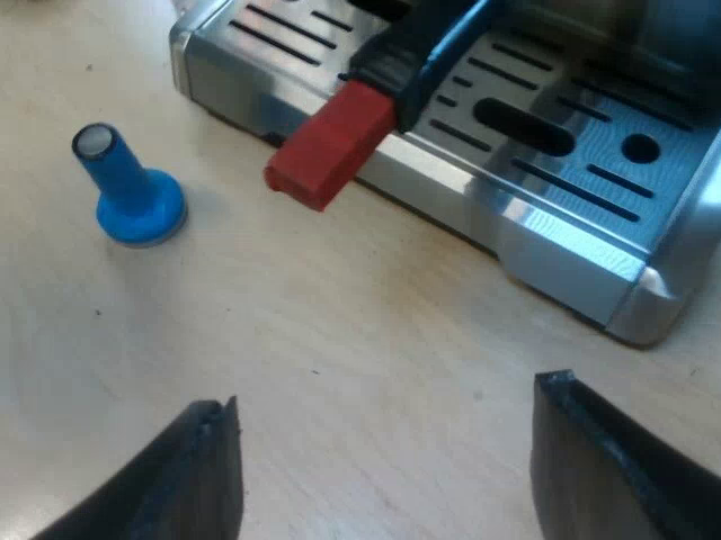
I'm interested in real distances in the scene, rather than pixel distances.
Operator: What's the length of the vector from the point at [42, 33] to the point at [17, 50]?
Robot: Approximately 2.1cm.
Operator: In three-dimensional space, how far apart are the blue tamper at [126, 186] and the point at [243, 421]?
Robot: The distance is about 14.2cm.
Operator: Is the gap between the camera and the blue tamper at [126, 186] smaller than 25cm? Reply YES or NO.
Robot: NO
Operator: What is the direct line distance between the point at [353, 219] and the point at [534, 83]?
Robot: 12.5cm
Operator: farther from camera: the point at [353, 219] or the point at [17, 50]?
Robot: The point at [17, 50] is more distant.
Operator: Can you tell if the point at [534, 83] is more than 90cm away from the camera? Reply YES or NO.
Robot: NO
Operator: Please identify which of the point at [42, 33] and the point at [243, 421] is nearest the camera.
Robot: The point at [243, 421], it seems.
